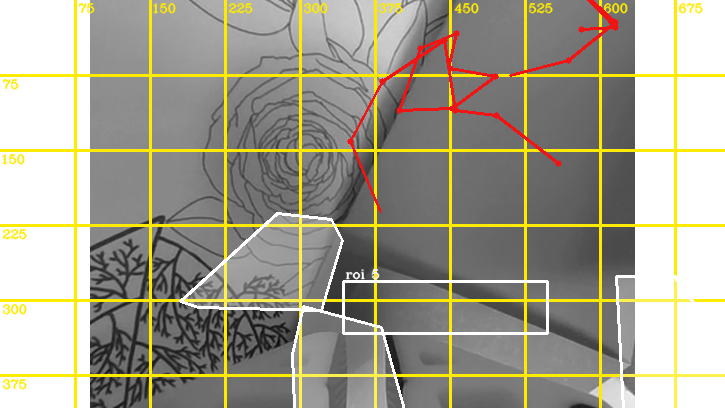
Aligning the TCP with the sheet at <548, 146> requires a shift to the right.
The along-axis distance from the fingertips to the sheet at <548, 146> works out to 4.3 centimetres.
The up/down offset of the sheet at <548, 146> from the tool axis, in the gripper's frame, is 2.4 centimetres up.
